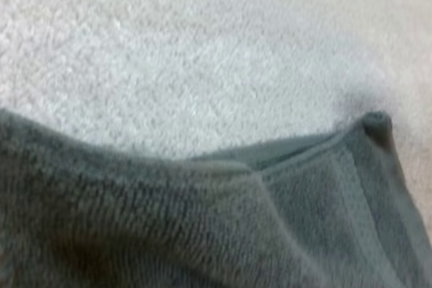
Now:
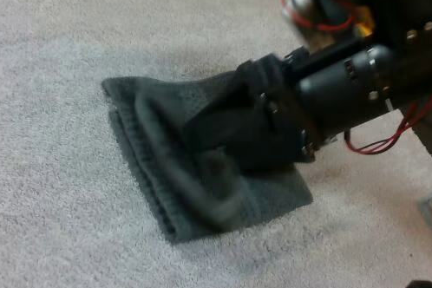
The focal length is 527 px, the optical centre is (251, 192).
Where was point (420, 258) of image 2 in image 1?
out of view
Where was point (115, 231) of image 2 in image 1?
out of view
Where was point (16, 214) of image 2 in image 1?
out of view
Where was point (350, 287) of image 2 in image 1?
out of view
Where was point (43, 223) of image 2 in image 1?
out of view
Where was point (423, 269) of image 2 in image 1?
out of view
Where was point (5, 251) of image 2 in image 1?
out of view
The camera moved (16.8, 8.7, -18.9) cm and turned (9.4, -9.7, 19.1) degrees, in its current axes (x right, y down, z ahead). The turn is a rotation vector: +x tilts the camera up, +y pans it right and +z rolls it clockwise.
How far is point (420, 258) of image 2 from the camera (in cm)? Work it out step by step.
In image 1: out of view, so can't triangulate
Depth by eye: about 54.5 cm
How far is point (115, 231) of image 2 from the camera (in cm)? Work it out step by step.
In image 1: out of view, so can't triangulate
Depth by eye: about 37.5 cm
